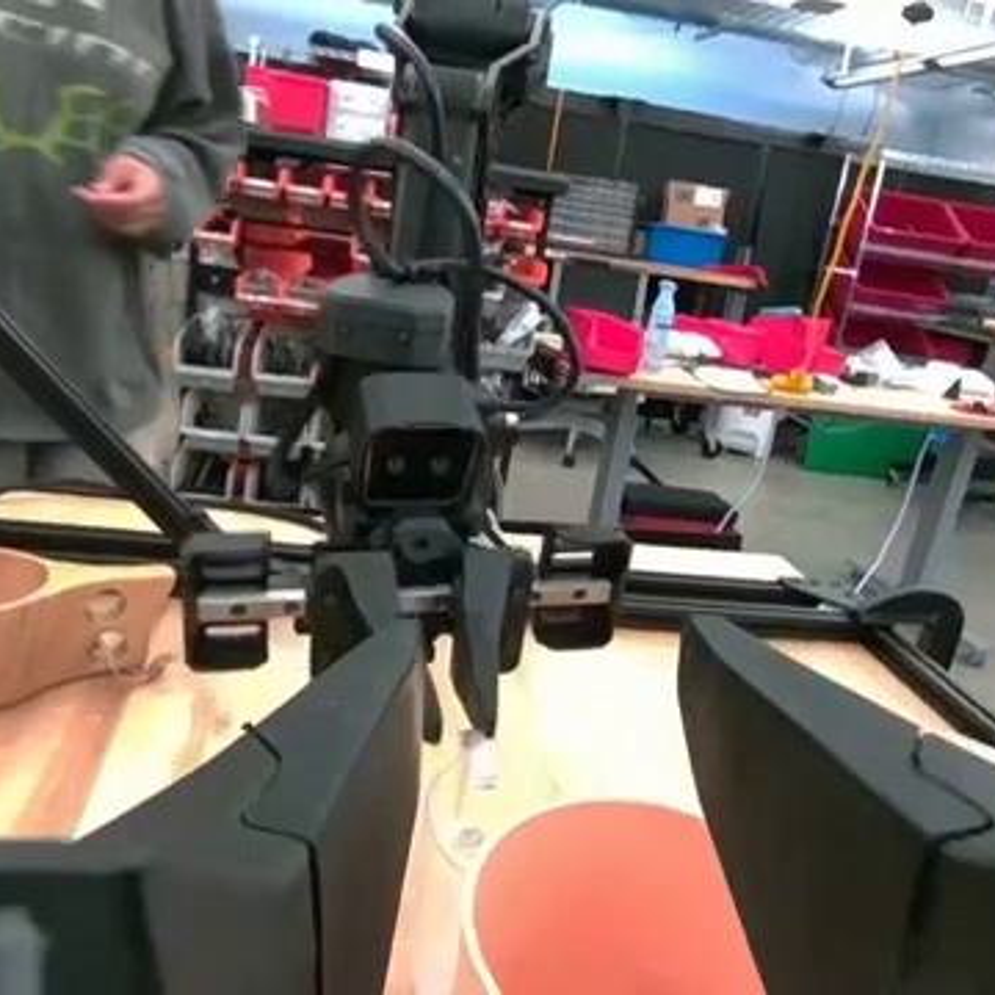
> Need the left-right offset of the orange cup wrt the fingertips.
1.9 centimetres to the right
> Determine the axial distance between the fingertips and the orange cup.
approximately 5.4 centimetres
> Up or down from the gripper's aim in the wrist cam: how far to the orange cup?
9.1 centimetres down
